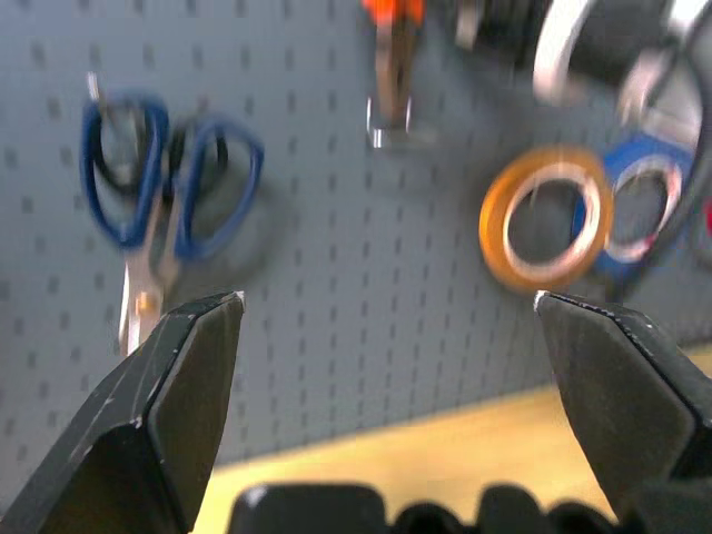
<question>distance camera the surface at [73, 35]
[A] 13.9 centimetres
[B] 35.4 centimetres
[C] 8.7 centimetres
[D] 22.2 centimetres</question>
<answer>[D]</answer>
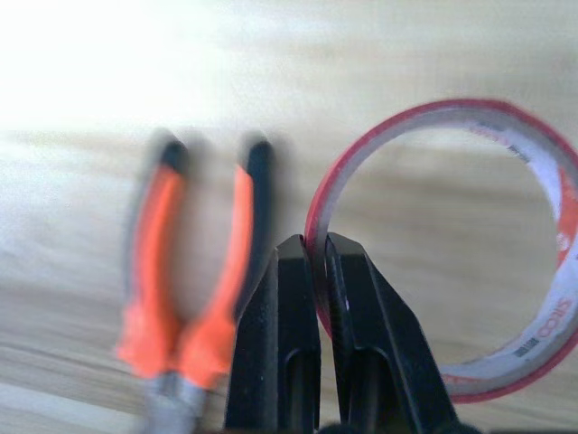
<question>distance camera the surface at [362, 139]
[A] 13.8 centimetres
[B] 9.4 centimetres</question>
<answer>[B]</answer>
